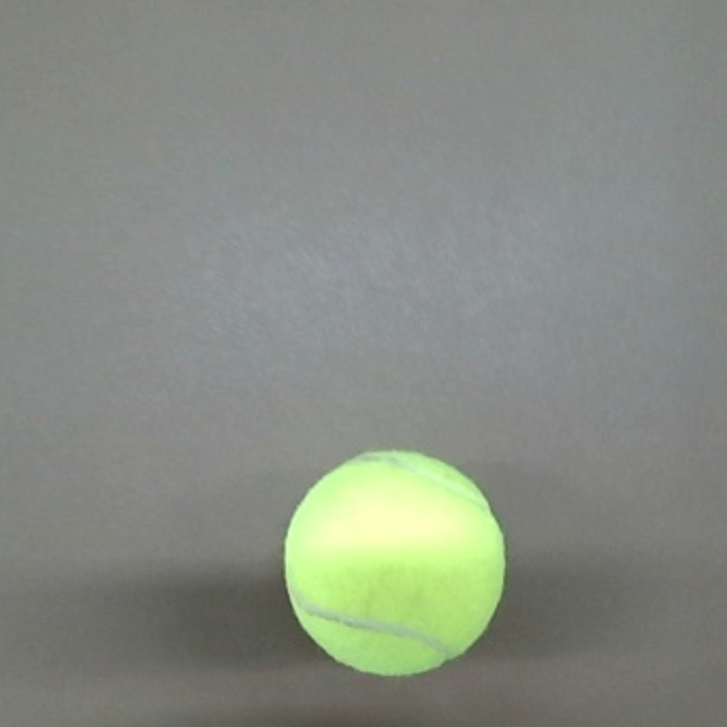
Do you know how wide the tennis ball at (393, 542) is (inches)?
2.5 inches
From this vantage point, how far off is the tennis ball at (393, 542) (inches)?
9.0 inches
